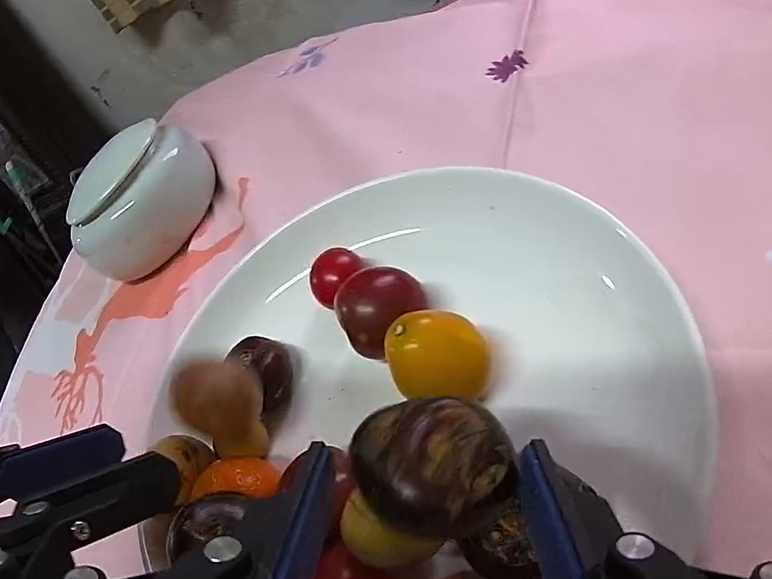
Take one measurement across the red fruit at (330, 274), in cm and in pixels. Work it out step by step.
Actual size: about 2.9 cm
Endpoints: (313, 296), (350, 250)
Size in pixels = sqrt((350 - 313)^2 + (296 - 250)^2) = 59 px
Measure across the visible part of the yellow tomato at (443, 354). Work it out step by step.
Actual size: about 3.8 cm
Endpoints: (384, 353), (489, 355)
Size in pixels = sqrt((489 - 384)^2 + (355 - 353)^2) = 105 px
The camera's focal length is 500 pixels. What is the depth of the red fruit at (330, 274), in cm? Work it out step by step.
Distance from the camera = focal length * actual size / size in pixels = 500 * 2.9 / 59 = 24.6 cm
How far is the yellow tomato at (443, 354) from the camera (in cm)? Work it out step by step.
Distance from the camera = focal length * actual size / size in pixels = 500 * 3.8 / 105 = 18.1 cm
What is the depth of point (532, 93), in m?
0.272
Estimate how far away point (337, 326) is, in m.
0.245
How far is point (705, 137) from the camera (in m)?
0.216
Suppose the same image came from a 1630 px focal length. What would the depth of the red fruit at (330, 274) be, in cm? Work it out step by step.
Distance from the camera = focal length * actual size / size in pixels = 1630 * 2.9 / 59 = 80.1 cm
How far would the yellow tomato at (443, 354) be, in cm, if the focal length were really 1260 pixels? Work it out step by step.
Distance from the camera = focal length * actual size / size in pixels = 1260 * 3.8 / 105 = 45.6 cm
